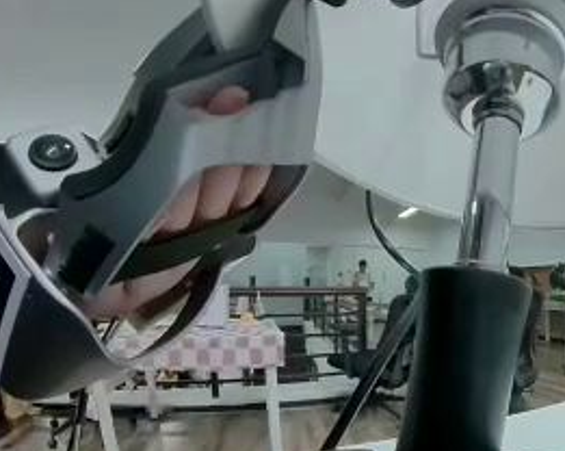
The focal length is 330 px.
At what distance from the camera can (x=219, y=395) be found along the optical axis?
274.3 centimetres

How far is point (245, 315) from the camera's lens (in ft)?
7.820

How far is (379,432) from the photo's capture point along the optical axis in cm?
189.8

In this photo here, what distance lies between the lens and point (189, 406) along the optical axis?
2.607 m

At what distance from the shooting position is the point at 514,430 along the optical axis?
1.300 ft

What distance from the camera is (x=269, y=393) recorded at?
1732 mm

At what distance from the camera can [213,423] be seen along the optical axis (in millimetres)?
2350

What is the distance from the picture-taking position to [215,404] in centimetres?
260.4

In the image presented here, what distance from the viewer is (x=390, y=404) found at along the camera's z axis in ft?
7.428
